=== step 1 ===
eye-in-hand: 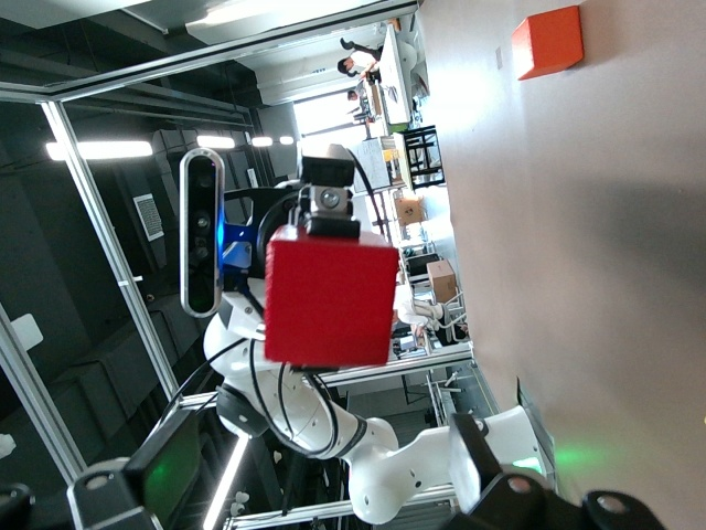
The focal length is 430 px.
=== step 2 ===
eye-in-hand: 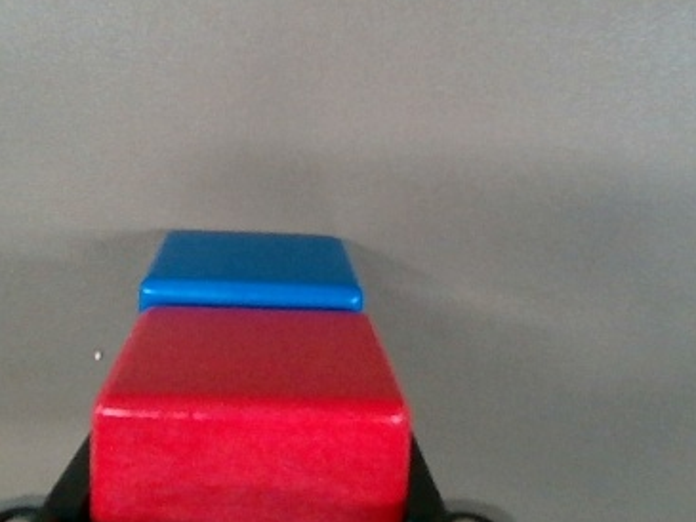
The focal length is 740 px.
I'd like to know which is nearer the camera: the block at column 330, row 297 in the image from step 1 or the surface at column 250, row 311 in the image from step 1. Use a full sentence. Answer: Between the block at column 330, row 297 in the image from step 1 and the surface at column 250, row 311 in the image from step 1, the one more in the foreground is the block at column 330, row 297 in the image from step 1.
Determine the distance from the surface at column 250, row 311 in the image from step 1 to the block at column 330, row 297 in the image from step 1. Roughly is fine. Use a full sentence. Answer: The straight-line distance between the surface at column 250, row 311 in the image from step 1 and the block at column 330, row 297 in the image from step 1 is 16 centimeters.
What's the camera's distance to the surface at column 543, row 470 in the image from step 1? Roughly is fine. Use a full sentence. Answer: The z-distance from the camera to the surface at column 543, row 470 in the image from step 1 is 77 centimeters.
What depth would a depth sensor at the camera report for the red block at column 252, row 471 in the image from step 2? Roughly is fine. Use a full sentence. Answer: The distance between the lens and the red block at column 252, row 471 in the image from step 2 is 12 centimeters.
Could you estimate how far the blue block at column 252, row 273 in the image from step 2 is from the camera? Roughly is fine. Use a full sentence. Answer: The camera sees the blue block at column 252, row 273 in the image from step 2 at a depth of 17 centimeters.
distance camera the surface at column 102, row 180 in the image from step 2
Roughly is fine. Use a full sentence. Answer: From the lens, the surface at column 102, row 180 in the image from step 2 is about 20 centimeters away.
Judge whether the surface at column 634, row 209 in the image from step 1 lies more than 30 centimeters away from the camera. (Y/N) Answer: Y.
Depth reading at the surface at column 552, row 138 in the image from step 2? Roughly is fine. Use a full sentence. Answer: From where the picture was taken, the surface at column 552, row 138 in the image from step 2 is about 21 centimeters away.
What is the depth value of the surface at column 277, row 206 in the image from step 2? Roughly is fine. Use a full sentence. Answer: Looking through the camera, the surface at column 277, row 206 in the image from step 2 is about 20 centimeters away.
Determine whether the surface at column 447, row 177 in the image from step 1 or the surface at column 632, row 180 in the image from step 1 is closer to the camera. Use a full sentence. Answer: Of the surface at column 447, row 177 in the image from step 1 and the surface at column 632, row 180 in the image from step 1, the lower depth value goes to the surface at column 632, row 180 in the image from step 1.
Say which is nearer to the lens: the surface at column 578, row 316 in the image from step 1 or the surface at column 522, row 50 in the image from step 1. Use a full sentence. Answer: Of the surface at column 578, row 316 in the image from step 1 and the surface at column 522, row 50 in the image from step 1, the camera is closer to the surface at column 522, row 50 in the image from step 1.
